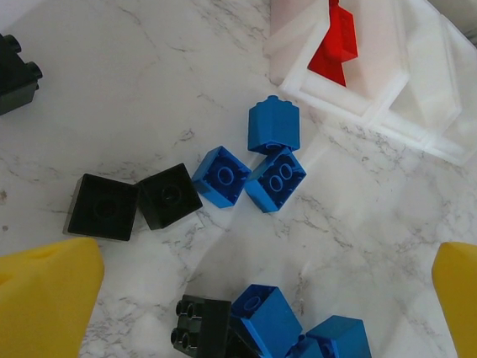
Compute the lateral displacement of the blue brick at column 219, row 179 from the center of the fingertips. Give it in centimetres. Answer: 3.4cm to the left.
Forward distance along the approach axis, fingertips to the blue brick at column 219, row 179? Give it in centimetres. Answer: 12.3cm.
